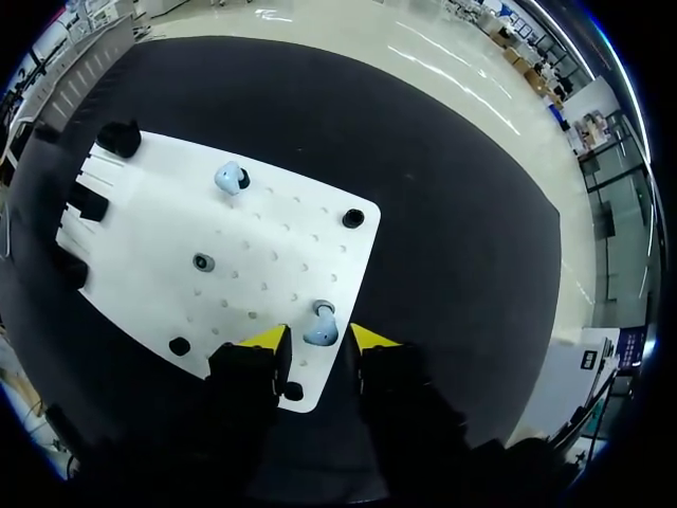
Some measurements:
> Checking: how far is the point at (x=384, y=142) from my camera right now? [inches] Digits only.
6.8
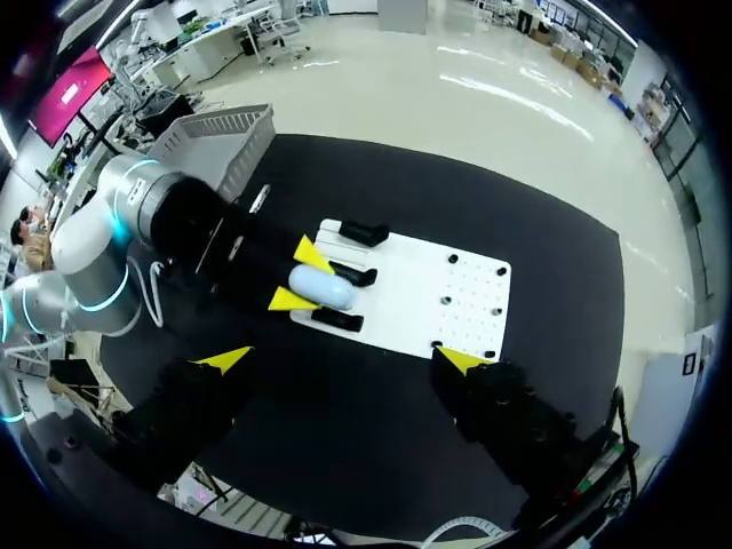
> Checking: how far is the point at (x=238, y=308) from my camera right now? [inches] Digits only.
13.0
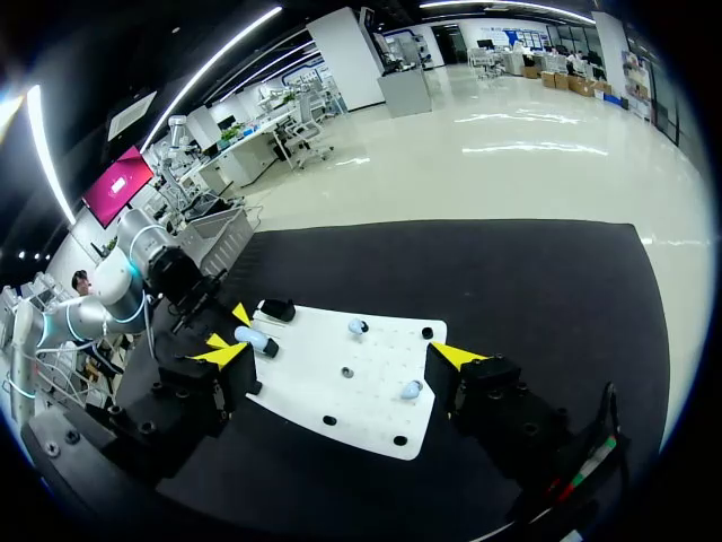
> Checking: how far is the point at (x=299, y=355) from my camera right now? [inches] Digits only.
11.6
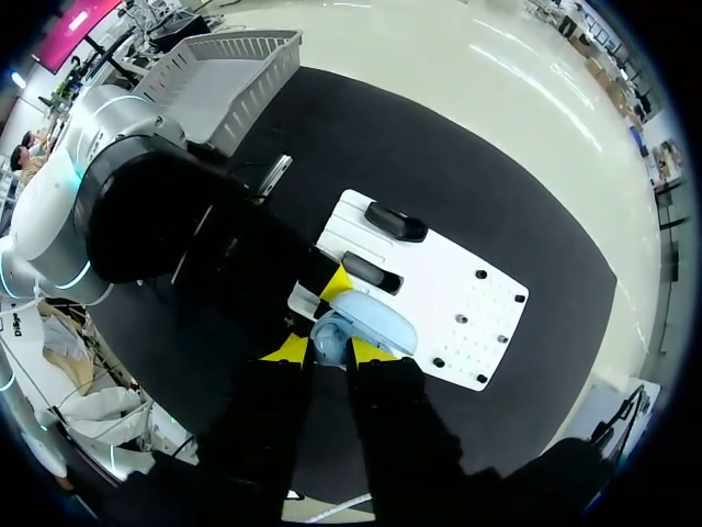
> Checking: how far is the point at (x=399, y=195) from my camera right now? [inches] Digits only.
10.6
